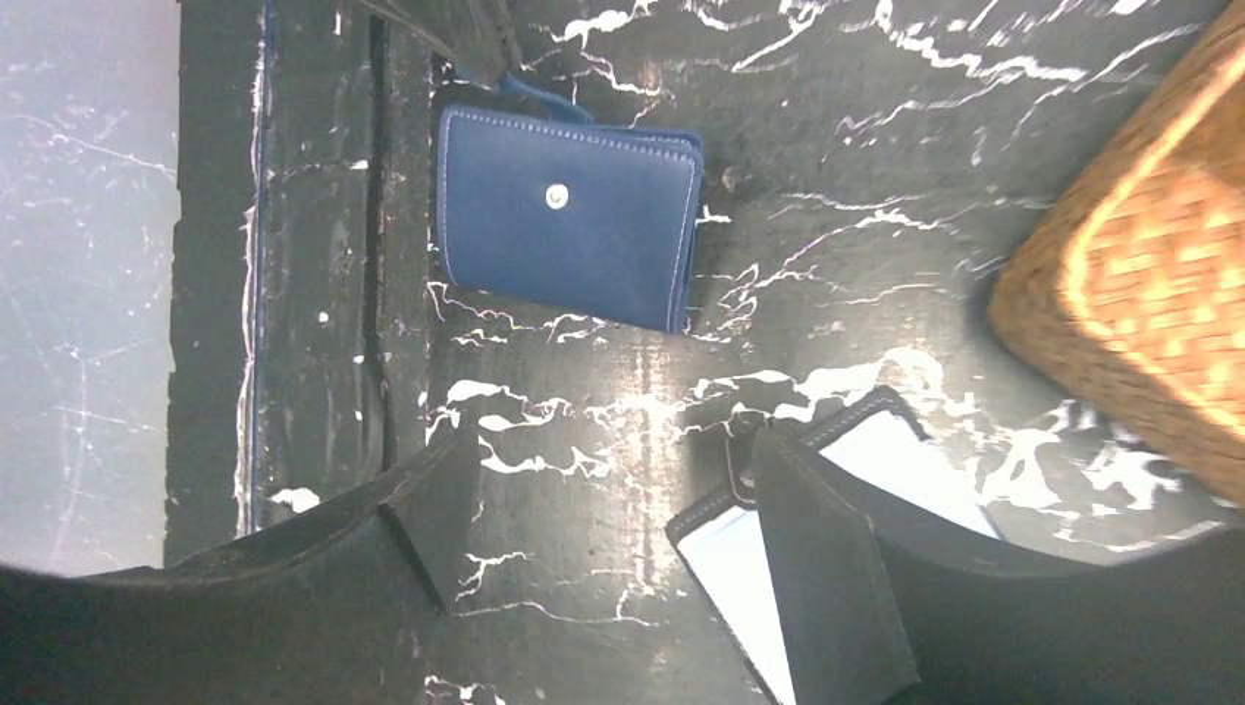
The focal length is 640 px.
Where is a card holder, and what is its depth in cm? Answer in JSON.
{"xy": [568, 194], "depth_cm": 23.3}
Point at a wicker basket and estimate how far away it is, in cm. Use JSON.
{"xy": [1118, 304], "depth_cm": 21.6}
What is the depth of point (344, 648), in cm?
7.7
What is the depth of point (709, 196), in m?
0.261
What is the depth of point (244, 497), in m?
0.316
